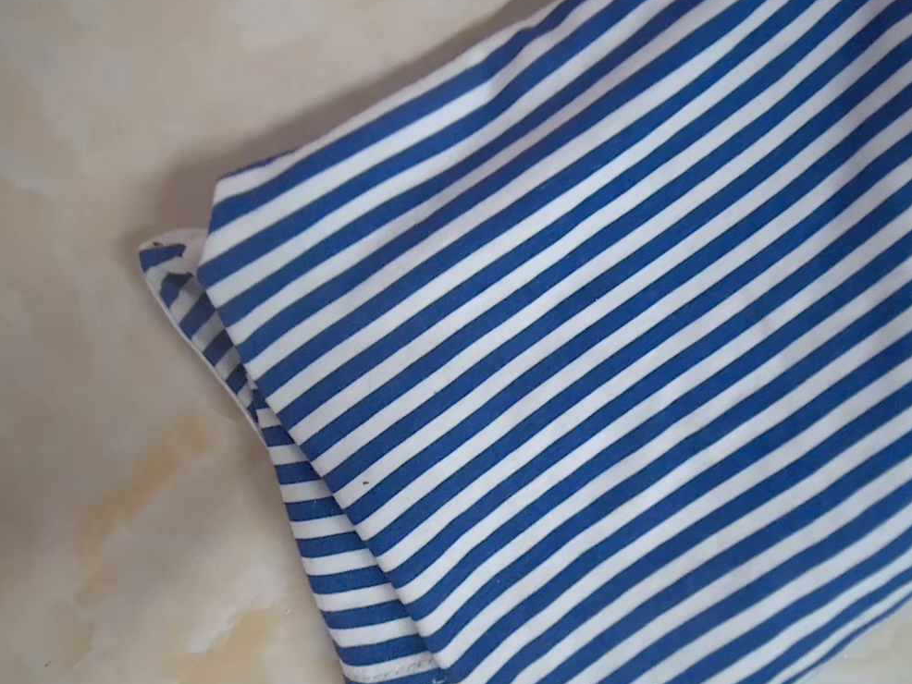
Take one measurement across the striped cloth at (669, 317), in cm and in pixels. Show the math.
True size ≈ 18.9 cm
Opposite edges: (508, 30), (851, 640)
Apparent size = √((851 − 508)² + (640 − 30)²) = 700 px
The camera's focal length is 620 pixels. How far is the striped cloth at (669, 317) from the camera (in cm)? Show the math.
Depth = focal length × true size ÷ apparent size = 620 × 18.9 ÷ 700 = 16.7 cm
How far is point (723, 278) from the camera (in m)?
0.17
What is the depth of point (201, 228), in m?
0.17
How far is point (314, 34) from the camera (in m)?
0.18
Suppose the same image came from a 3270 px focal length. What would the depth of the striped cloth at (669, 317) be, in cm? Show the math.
Depth = focal length × true size ÷ apparent size = 3270 × 18.9 ÷ 700 = 88.3 cm
